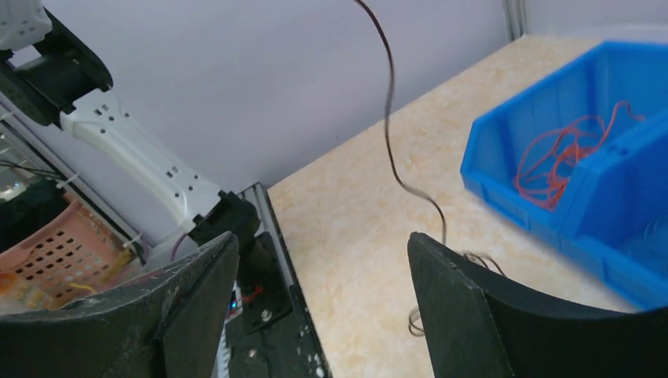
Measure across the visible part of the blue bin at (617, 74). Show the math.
True size ≈ 17.2 cm
Opposite edges: (462, 175), (632, 175)
Size in the image = 632 − 462 = 170 px
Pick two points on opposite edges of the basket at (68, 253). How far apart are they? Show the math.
True size ≈ 15.2 cm
Opposite edges: (37, 231), (87, 286)
Size in the image = √((87 − 37)² + (286 − 231)²) = 74 px
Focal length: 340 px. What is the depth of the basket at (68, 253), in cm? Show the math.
Distance = focal length × true size ÷ size in the image = 340 × 15.2 ÷ 74 = 69.8 cm
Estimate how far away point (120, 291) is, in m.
0.08
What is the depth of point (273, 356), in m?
0.41
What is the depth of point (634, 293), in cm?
27.2
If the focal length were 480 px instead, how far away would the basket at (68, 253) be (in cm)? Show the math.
Distance = focal length × true size ÷ size in the image = 480 × 15.2 ÷ 74 = 98.6 cm
